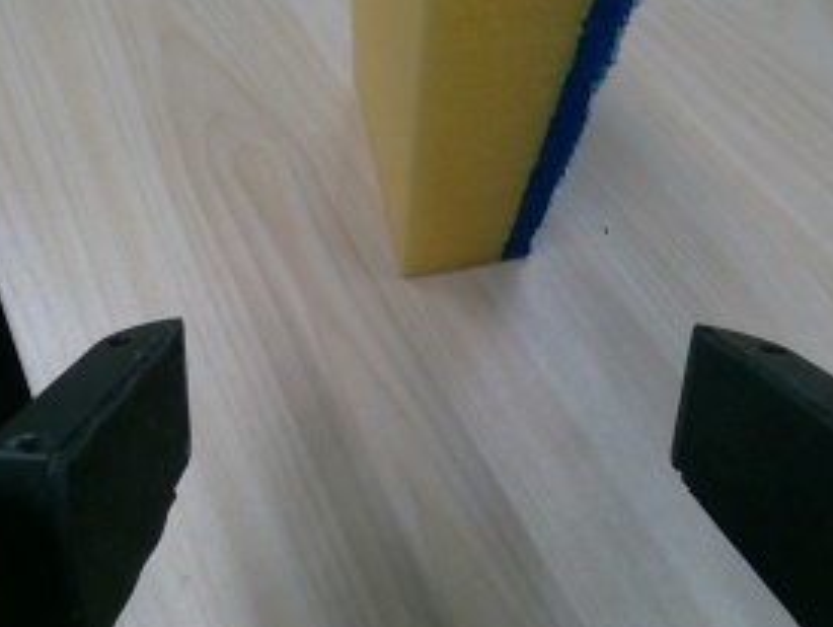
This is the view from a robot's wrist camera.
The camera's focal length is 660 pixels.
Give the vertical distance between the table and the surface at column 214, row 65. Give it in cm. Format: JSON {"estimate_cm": 0.0}
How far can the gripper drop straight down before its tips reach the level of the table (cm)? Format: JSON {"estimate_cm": 3.9}
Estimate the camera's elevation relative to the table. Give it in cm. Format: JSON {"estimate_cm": 14.5}
